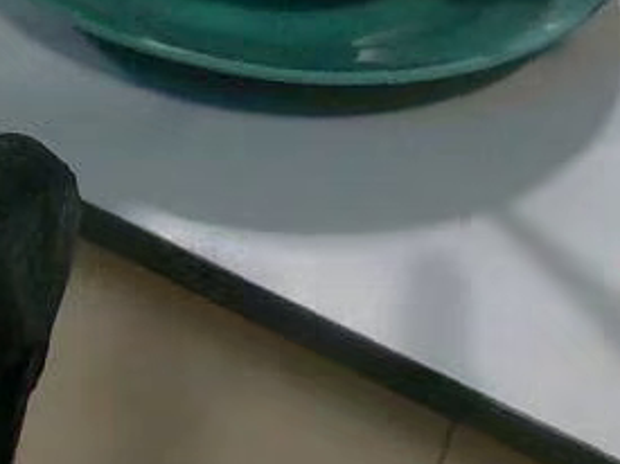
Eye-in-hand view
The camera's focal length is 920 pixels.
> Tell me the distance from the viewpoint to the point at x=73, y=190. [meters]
0.102 meters.
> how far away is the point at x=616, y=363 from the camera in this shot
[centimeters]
21.9 centimeters.
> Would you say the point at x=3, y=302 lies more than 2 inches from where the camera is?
Yes.
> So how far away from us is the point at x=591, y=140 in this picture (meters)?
0.259 meters.
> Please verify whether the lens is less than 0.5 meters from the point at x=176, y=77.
Yes.
